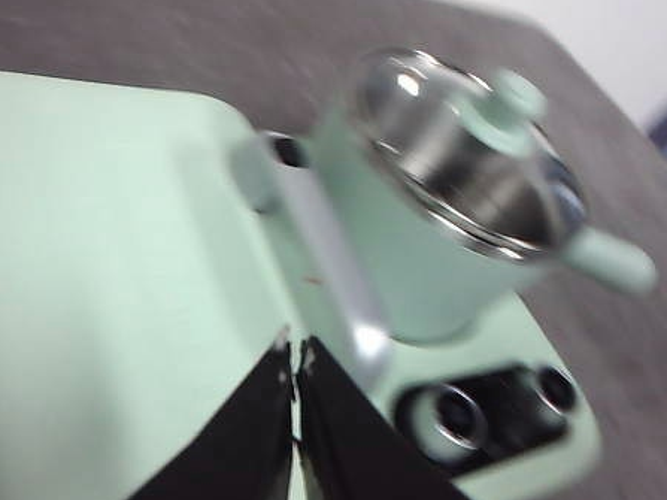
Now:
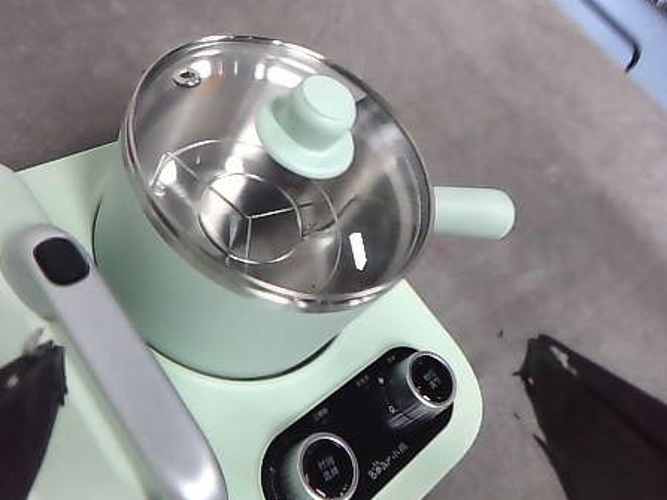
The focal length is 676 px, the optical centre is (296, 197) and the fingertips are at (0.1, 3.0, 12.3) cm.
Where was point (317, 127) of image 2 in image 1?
[511, 107]
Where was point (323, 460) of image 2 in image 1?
[455, 408]
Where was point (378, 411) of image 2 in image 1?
[500, 405]
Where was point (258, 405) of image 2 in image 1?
[400, 360]
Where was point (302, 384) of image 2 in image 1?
[436, 359]
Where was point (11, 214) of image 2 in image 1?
[237, 136]
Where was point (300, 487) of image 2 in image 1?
[430, 422]
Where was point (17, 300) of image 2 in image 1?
[231, 193]
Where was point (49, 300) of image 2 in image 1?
[274, 177]
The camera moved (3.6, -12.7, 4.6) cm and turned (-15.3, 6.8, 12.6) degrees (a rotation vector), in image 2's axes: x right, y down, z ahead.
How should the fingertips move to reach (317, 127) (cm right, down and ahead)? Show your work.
Same point in image 1: (511, 107)
Lens distortion: small
Without the rotation = (511, 107) rotated by (15.3, -6.8, -12.6) degrees = (393, -121)
Parallax in y = -121 - 127 = -248 px
Pixels from centre = -121 - 197 = -318 px
Depth = (focal length * move down - pixels from centre * move ahead) / parallax = (676 * (-12.7) - (-318) * 4.6) / (-248) = (-8585.2 - (-1462.8)) / (-248) = -7122.4 / (-248) = 28.7 cm
Right of the camera = (x - centre x) * depth / focal length = (317 - 296) * 28.7 / 676 = 0.9 cm
Down from the camera = (y - centre y) * depth / focal length = (127 - 197) * 28.7 / 676 = -3.0 cm
From the fingertips = (right, down, depth) - fingertips = (0.9, -3.0, 28.7) - (0.1, 3.0, 12.3) = (0.8, -6.0, 16.4) cm
Would closing now pinch that exact spot? no
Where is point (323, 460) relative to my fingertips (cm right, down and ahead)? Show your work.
Same point in image 1: (455, 408)
Lens distortion: small
Without the rotation = (455, 408) rotated by (15.3, -6.8, -12.6) degrees = (388, 191)
Parallax in y = 191 - 460 = -269 px
Pixels from centre = 191 - 197 = -6 px
Depth = (focal length * move down - pixels from centre * move ahead) / parallax = (676 * (-12.7) - (-6) * 4.6) / (-269) = (-8585.2 - (-27.6)) / (-269) = -8557.6 / (-269) = 31.8 cm
Right of the camera = (x - centre x) * depth / focal length = (323 - 296) * 31.8 / 676 = 1.3 cm
Down from the camera = (y - centre y) * depth / focal length = (460 - 197) * 31.8 / 676 = 12.4 cm
From the fingertips = (right, down, depth) - fingertips = (1.3, 12.4, 31.8) - (0.1, 3.0, 12.3) = (1.2, 9.4, 19.5) cm
Would closing now pinch that exact spot? no
